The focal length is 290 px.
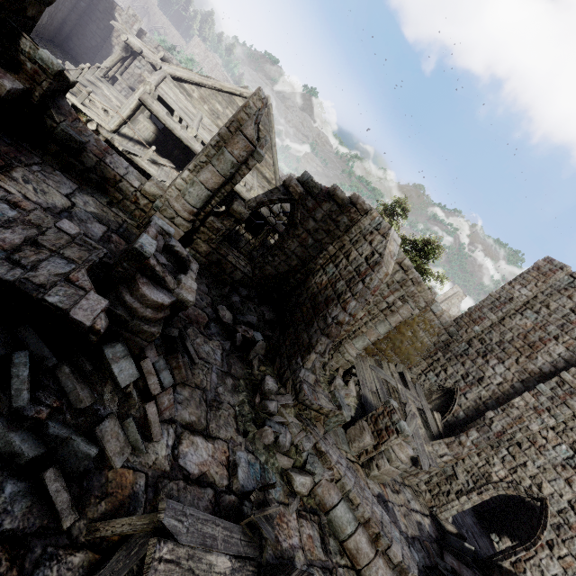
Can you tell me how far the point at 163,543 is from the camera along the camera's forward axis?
318 cm

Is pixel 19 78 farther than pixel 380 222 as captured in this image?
No

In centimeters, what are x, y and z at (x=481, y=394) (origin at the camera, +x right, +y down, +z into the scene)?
(933, 516, 1392)

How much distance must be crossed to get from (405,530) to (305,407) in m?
6.00

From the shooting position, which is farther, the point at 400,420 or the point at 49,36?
the point at 49,36

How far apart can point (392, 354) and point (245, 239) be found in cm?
1089

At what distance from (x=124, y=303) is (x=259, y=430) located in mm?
4386

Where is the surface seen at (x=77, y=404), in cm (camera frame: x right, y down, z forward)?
(-288, 160, 394)

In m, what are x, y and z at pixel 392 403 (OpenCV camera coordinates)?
(3.89, 4.29, 10.70)

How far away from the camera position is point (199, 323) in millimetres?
8211

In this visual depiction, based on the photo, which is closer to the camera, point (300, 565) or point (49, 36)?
point (300, 565)

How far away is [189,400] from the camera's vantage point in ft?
20.0

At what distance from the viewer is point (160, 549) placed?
312 cm

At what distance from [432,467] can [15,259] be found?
1488cm

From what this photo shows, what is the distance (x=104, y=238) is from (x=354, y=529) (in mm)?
9368

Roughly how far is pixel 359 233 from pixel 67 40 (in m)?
30.8

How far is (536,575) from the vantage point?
9859 mm

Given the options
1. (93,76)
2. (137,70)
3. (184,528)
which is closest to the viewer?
(184,528)

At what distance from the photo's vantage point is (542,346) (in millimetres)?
13391

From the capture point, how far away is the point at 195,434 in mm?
5676

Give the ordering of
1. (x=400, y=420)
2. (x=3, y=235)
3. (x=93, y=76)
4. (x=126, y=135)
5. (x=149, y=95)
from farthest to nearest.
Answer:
1. (x=93, y=76)
2. (x=126, y=135)
3. (x=149, y=95)
4. (x=400, y=420)
5. (x=3, y=235)

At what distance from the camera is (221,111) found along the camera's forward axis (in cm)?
1523

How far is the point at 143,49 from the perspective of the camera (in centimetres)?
1625
